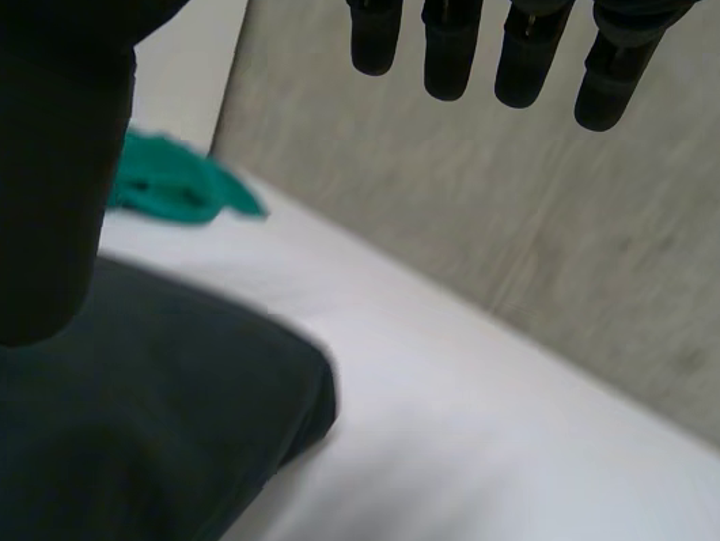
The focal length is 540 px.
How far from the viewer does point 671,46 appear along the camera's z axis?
21.61 inches

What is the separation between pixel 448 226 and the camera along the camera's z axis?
0.706 meters

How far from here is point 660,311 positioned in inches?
22.52

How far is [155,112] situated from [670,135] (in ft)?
2.259

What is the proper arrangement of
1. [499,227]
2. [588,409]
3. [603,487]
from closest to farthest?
[603,487] < [588,409] < [499,227]

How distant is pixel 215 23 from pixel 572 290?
65.5 centimetres

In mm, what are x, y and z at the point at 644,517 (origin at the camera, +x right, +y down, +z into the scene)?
(204, 177, 379)

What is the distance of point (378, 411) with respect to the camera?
383 millimetres

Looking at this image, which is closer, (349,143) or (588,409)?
(588,409)

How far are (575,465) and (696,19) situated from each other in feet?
1.467

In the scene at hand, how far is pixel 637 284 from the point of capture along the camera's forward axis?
58.3cm

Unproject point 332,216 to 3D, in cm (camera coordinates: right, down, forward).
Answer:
(-4.2, -8.1, 81.7)

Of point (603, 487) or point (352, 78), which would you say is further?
point (352, 78)

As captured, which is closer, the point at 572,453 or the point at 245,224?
the point at 572,453

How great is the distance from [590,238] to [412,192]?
0.237 meters

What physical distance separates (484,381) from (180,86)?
0.649 metres

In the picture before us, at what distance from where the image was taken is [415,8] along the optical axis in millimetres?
705

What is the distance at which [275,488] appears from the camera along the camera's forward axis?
276 mm

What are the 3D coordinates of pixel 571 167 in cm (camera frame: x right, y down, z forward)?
(23.9, -11.6, 61.4)

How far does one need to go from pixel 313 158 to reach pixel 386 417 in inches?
21.17

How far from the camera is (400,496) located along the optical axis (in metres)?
0.306

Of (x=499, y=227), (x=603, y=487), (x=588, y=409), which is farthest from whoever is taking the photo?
(x=499, y=227)

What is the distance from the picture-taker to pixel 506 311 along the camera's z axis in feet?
2.198
